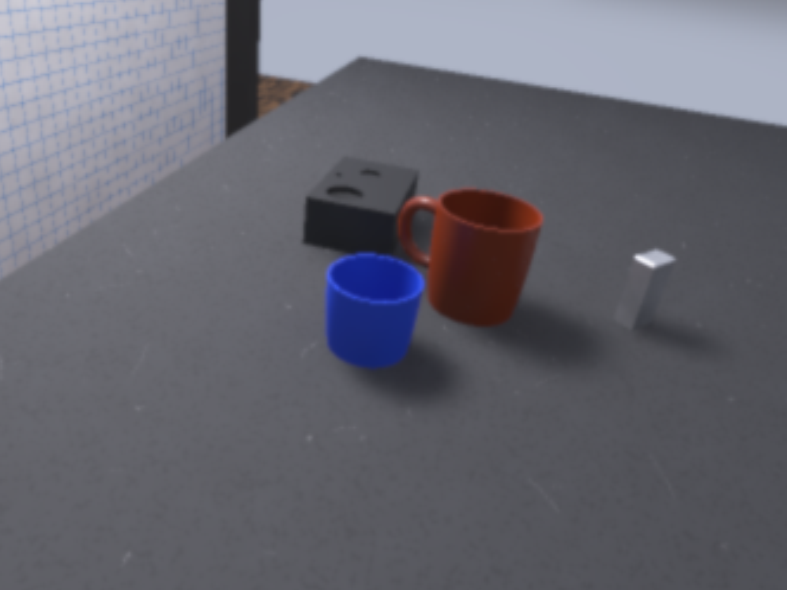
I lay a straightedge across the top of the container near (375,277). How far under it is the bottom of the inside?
0.04 metres
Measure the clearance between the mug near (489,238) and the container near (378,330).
0.03 metres
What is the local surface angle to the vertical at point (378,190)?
89 deg
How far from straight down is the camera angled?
60 deg
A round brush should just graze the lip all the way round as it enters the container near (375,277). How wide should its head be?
0.06 metres
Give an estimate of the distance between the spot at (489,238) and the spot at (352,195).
0.16 metres
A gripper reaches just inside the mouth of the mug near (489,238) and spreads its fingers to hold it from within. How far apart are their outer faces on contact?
0.07 metres
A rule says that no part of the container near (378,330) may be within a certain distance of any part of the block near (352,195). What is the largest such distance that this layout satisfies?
0.09 metres
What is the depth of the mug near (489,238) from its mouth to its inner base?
0.07 metres
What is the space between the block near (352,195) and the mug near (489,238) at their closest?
0.01 metres
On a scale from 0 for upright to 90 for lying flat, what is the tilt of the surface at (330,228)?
0 deg
